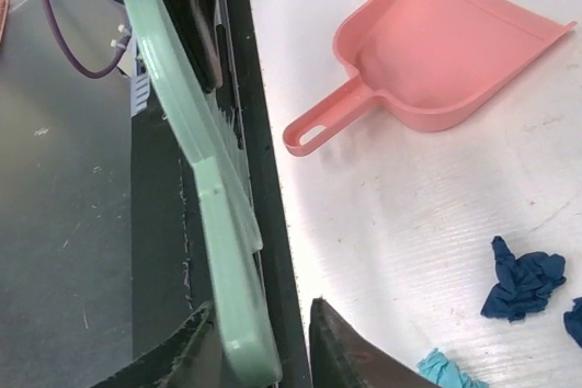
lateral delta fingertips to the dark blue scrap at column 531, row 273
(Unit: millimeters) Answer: Close to 157 mm right.
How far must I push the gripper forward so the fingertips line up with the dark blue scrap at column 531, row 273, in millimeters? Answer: 89 mm or so.
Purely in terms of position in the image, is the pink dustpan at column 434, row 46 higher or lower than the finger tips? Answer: The pink dustpan at column 434, row 46 is higher in the image.
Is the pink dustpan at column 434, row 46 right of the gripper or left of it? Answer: Right for the pink dustpan at column 434, row 46.
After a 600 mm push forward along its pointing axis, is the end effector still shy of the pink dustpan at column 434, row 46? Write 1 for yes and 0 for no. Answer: 0
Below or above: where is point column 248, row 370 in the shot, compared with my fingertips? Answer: Point column 248, row 370 appears below the fingertips in the shot.
